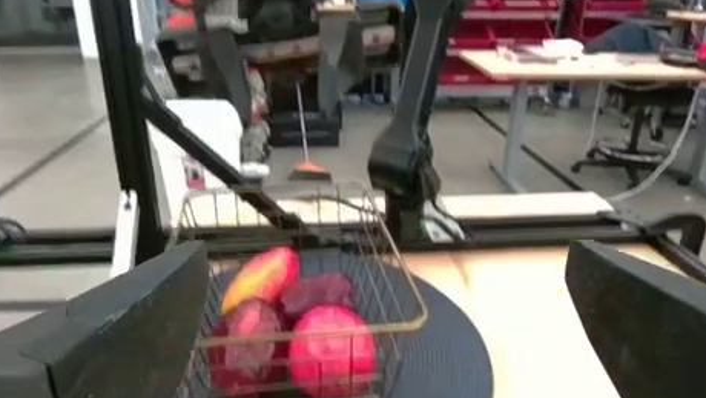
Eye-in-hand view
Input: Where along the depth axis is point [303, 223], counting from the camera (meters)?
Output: 0.701
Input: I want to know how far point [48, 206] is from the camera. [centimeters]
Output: 253.6
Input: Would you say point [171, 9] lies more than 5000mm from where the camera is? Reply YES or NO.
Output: NO.
